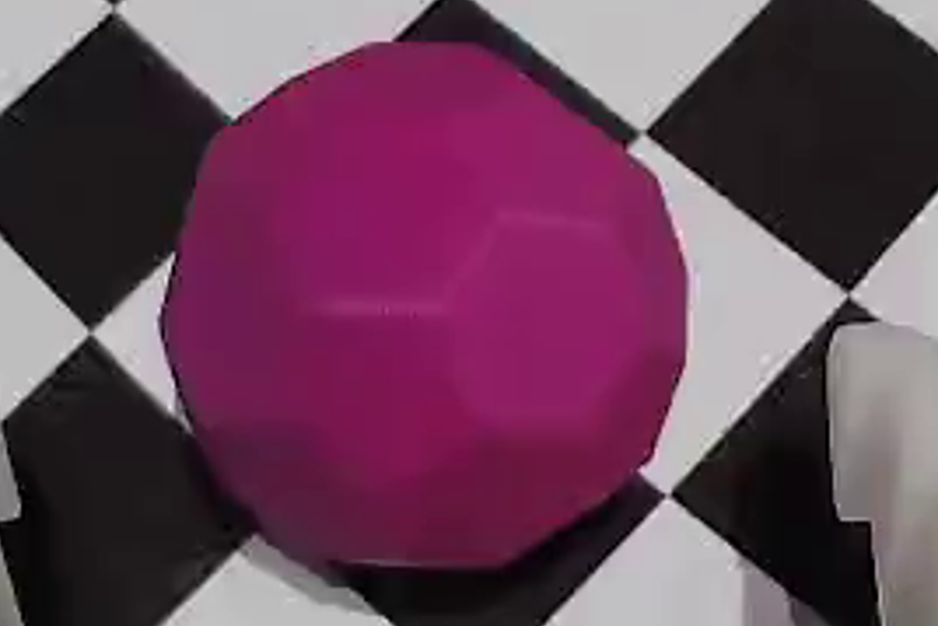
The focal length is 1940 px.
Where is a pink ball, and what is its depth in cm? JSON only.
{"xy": [428, 299], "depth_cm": 10.7}
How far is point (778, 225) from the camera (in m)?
0.142
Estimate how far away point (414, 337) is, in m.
0.106
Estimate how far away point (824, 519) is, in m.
0.132
